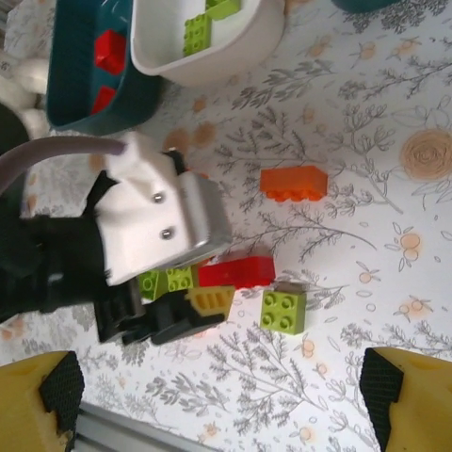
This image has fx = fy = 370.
- If you faced the camera, which of your ears, left or right, would be nearer to the orange lego located at <295, 183>?
- left
- Suppose the wrist-camera picture is spun 180 degrees. Of the orange lego located at <295, 183> or the red lego located at <249, 272>, which ends up closer to the image's bottom?
- the orange lego
- If a printer prints this photo starting from its bottom edge, which of the red lego located at <249, 272> or the orange lego located at <295, 183> gets printed first?
- the red lego
